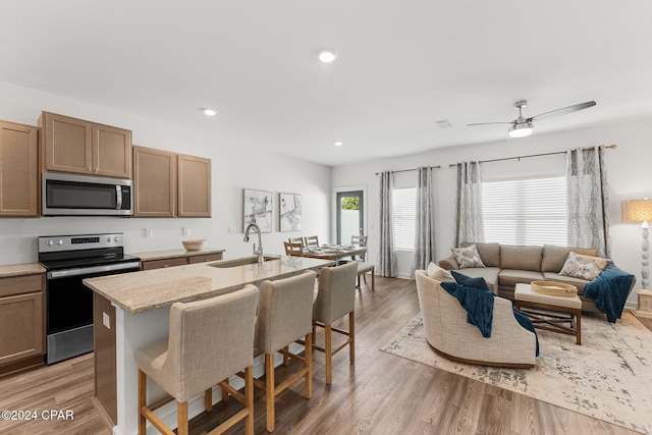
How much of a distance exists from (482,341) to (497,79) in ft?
8.38

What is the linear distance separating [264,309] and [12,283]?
2433 millimetres

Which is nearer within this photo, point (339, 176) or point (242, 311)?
point (242, 311)

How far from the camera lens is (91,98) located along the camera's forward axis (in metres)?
3.23

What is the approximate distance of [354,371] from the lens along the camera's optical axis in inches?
102

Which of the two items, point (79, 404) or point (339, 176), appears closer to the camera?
point (79, 404)

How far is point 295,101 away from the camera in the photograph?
339 cm

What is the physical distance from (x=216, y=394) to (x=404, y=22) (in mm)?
3036

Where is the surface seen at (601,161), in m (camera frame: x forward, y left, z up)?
(4.38, -4.24, 0.86)

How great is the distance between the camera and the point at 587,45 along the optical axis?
2289 mm

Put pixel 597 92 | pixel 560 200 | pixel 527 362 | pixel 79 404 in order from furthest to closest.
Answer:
1. pixel 560 200
2. pixel 597 92
3. pixel 527 362
4. pixel 79 404

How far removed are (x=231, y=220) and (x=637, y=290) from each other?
252 inches

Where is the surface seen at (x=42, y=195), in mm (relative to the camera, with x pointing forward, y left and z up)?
(2799, 2786, 220)

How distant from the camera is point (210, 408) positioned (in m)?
2.04

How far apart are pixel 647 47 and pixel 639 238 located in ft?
10.7

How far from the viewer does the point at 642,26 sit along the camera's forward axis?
2080 millimetres

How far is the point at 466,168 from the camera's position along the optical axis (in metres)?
5.49

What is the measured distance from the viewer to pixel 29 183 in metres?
2.76

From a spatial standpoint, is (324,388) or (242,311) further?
(324,388)

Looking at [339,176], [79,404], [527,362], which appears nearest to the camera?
[79,404]

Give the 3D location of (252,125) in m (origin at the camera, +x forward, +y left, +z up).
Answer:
(4.23, 1.10, 1.36)

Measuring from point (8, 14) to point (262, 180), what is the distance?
3841 mm

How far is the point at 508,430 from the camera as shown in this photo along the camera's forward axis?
187cm
